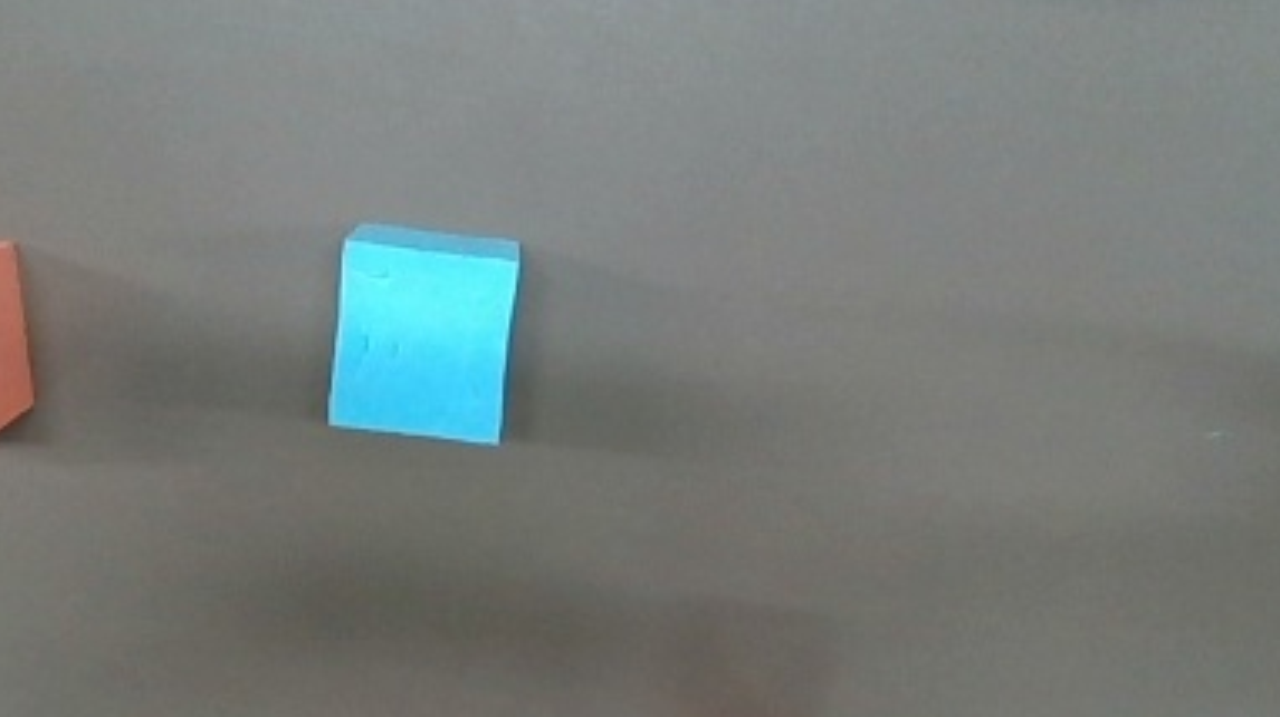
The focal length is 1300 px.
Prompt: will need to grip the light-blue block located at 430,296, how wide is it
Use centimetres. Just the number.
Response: 5.4

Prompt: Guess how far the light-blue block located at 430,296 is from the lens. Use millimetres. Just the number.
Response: 421

